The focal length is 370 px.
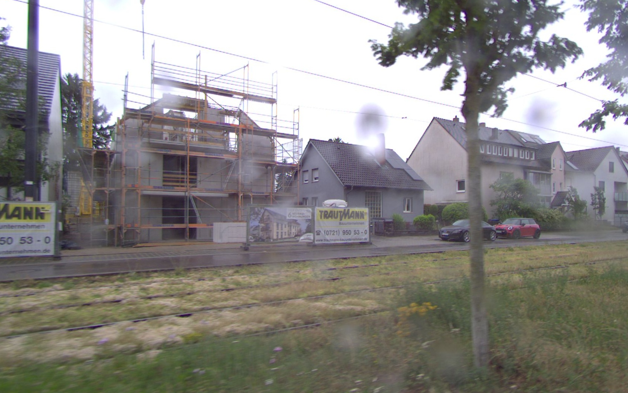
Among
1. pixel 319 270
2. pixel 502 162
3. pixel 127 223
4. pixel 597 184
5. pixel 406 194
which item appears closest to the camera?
pixel 319 270

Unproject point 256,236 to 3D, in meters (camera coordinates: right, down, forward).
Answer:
(-2.63, 1.74, 16.60)

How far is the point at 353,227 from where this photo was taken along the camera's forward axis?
63.9 ft

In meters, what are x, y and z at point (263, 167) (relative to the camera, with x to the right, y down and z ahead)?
(-3.63, -1.99, 26.29)

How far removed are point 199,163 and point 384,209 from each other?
15892mm

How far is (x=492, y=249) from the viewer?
15601 millimetres

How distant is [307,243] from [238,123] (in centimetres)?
894

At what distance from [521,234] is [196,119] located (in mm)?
23683

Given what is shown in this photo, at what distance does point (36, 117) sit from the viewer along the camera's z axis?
54.7 feet

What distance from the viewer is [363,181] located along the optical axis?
29620 millimetres

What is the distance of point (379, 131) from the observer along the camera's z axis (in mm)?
34125

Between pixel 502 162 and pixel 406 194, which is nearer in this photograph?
pixel 406 194

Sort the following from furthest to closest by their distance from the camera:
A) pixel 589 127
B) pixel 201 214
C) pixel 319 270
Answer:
pixel 201 214 → pixel 319 270 → pixel 589 127

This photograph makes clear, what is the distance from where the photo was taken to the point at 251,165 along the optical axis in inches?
1018

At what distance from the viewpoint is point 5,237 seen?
38.8ft

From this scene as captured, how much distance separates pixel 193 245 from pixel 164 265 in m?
7.16

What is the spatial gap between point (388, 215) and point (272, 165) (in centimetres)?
900

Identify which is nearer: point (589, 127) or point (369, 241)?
point (589, 127)

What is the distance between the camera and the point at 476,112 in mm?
3102

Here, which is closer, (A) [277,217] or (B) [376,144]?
(A) [277,217]

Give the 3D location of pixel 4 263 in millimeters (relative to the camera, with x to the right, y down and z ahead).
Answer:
(-9716, 1998, 11267)

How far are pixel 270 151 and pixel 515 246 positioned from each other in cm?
1661

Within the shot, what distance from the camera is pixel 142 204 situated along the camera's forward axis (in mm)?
22023
